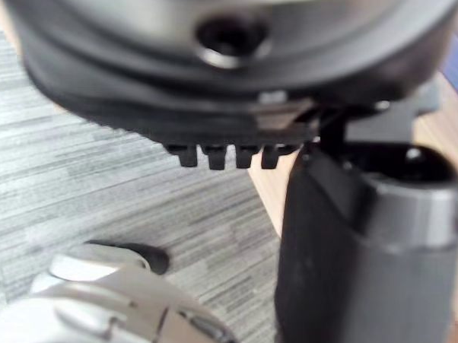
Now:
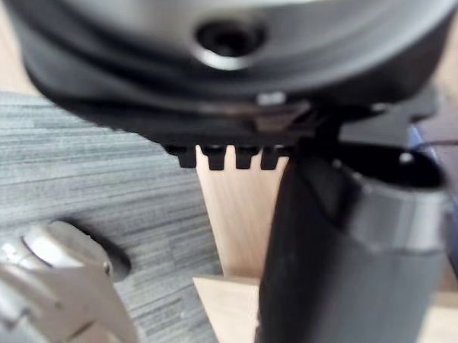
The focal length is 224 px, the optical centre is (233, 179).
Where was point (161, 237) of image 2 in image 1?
[222, 222]
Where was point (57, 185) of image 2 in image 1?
[126, 188]
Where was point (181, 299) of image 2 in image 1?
[251, 277]
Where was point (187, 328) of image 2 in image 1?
[261, 303]
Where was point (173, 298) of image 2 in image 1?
[243, 276]
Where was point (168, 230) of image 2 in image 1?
[227, 216]
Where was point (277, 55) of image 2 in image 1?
moved
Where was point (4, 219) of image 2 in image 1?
[90, 224]
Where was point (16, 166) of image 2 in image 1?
[89, 176]
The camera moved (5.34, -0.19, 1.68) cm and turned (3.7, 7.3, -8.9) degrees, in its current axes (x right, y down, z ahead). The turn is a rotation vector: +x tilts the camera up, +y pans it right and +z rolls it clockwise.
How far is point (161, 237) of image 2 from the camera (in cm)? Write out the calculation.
Same point in image 1: (222, 222)
Lens distortion: small
Corrected for the turn = (222, 222) rotated by (-3.7, -7.3, 8.9) degrees = (185, 233)
Parallax in x = 185 − 161 = 24 px
Pixels from centre = 185 − 233 = -48 px
Depth = (focal length × move right − pixels from centre × move ahead) / parallax = (224 × 5.34 − (-48) × 1.68) / 24 = (1196.16 − (-80.64)) / 24 = 1276.8 / 24 = 53.2 cm
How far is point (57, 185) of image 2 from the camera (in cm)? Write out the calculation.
Same point in image 1: (126, 188)
Lens distortion: small
Corrected for the turn = (126, 188) rotated by (-3.7, -7.3, 8.9) degrees = (87, 183)
Parallax in x = 87 − 57 = 30 px
Pixels from centre = 87 − 233 = -146 px
Depth = (focal length × move right − pixels from centre × move ahead) / parallax = (224 × 5.34 − (-146) × 1.68) / 30 = (1196.16 − (-245.28)) / 30 = 1441.44 / 30 = 48.0 cm
